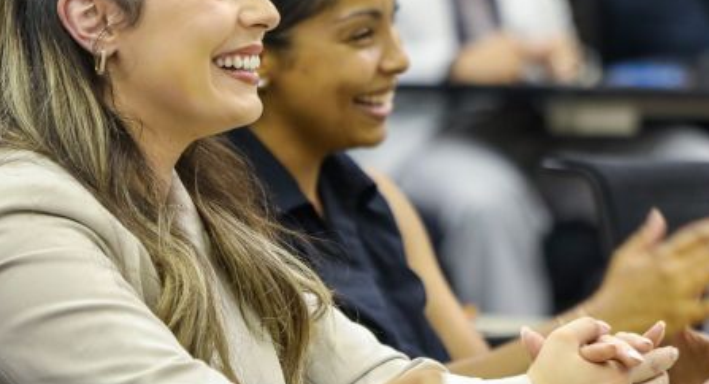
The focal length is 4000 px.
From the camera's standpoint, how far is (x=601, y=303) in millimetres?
4656

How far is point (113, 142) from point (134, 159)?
5 cm

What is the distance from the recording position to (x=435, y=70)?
9799 mm

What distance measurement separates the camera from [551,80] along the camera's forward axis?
9.77m

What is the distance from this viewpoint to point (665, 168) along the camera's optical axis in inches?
262

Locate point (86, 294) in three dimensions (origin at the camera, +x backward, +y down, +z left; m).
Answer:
(-3.54, 0.09, 0.24)

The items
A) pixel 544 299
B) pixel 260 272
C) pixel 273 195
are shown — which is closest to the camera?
pixel 260 272

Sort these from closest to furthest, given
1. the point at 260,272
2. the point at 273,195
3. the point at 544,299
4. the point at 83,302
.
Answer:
the point at 83,302 < the point at 260,272 < the point at 273,195 < the point at 544,299

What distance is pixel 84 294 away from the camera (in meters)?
3.54

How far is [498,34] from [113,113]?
596cm

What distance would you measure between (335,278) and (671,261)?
0.49 meters

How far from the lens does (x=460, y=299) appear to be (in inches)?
359

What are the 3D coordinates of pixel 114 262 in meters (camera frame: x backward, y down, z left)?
(-3.78, 0.07, 0.23)

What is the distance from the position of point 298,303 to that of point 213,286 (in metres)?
0.22

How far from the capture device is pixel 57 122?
394 centimetres

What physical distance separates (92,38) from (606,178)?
249 cm

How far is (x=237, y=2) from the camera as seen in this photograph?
4107 mm

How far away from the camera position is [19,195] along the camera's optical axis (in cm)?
368

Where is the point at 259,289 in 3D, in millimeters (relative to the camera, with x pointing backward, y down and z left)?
(-4185, 102, 99)

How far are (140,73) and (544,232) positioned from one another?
563 centimetres

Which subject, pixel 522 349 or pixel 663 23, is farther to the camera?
pixel 663 23

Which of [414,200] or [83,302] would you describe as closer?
[83,302]
